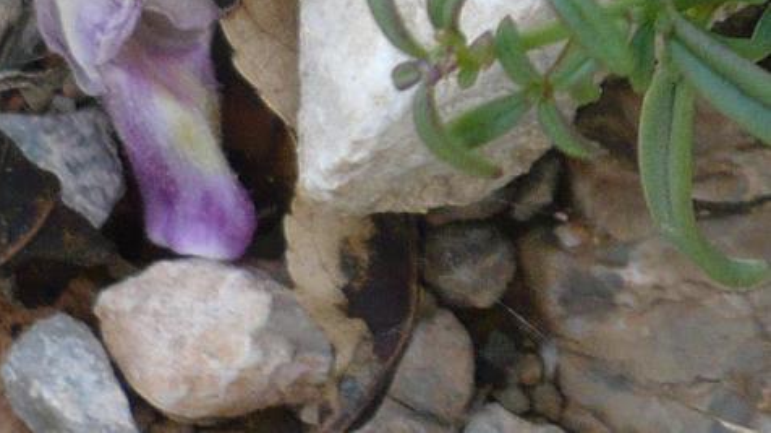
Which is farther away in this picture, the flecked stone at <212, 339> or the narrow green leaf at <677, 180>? The flecked stone.
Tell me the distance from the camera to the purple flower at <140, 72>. 23.1 cm.
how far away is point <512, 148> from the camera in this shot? 21.8 cm.
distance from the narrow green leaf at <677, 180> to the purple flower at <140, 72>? 5.7 cm.
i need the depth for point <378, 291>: 22.8 cm.
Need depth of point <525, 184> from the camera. 22.8 cm.
